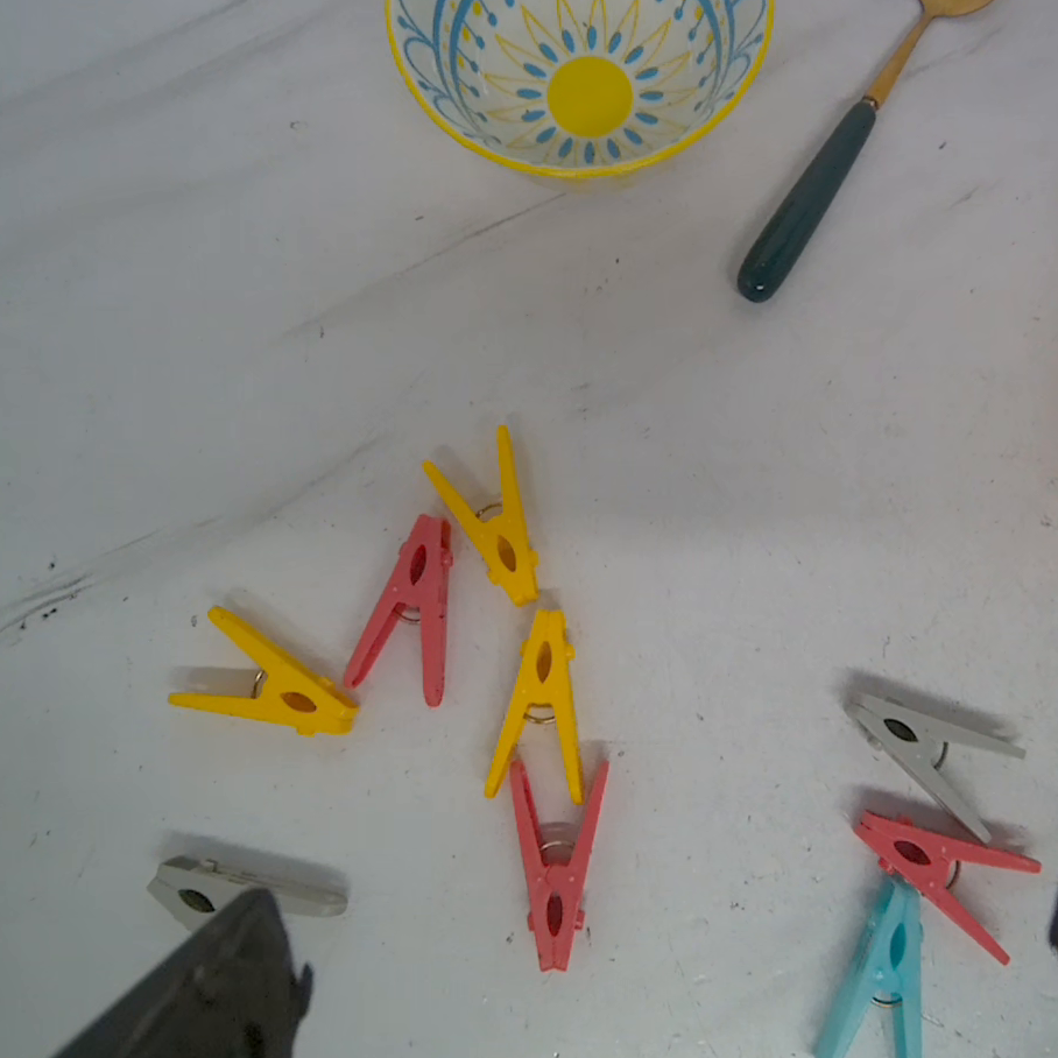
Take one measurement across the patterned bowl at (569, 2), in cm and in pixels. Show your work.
Physical size ≈ 12.0 cm
Edge pixels: (387, 2), (771, 2)
Size in the image = 771 - 387 = 384 px
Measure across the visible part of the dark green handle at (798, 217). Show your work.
Physical size ≈ 8.5 cm
Edge pixels: (745, 297), (873, 105)
Size in the image = √((873 - 745)² + (297 - 105)²) = 231 px
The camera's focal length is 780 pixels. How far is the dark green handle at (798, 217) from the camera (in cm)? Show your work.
Distance from the camera = focal length × physical size / size in the image = 780 × 8.5 / 231 = 28.7 cm
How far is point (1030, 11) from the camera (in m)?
0.309
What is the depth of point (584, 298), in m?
0.279
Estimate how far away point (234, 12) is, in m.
0.296
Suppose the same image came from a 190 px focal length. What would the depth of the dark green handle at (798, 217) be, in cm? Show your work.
Distance from the camera = focal length × physical size / size in the image = 190 × 8.5 / 231 = 7.0 cm
